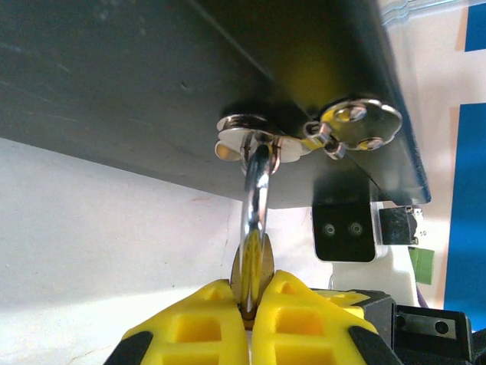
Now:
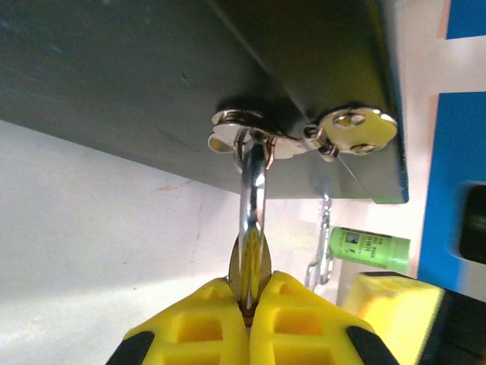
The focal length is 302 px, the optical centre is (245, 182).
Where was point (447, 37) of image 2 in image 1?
[465, 49]
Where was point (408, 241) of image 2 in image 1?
[433, 253]
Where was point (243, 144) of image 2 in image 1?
moved
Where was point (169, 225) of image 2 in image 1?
[201, 231]
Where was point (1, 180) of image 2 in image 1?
[76, 191]
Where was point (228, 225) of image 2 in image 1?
hidden
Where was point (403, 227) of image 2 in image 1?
[428, 239]
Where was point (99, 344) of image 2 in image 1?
hidden
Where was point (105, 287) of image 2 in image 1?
[149, 283]
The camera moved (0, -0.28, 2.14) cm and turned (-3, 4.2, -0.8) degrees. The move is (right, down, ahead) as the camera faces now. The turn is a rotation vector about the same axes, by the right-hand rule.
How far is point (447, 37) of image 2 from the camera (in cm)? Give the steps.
In image 1: (465, 49)
Lens distortion: small
Without the rotation = (465, 49) rotated by (3, -4.2, 0.8) degrees = (439, 40)
Parallax in x = 439 - 447 = -8 px, too small to triangulate
Depth ≈ 59.8 cm
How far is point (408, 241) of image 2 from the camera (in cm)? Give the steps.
In image 1: (433, 253)
Lens distortion: small
Without the rotation = (433, 253) rotated by (3, -4.2, 0.8) degrees = (401, 236)
Parallax in x = 401 - 408 = -7 px, too small to triangulate
Depth ≈ 42.2 cm
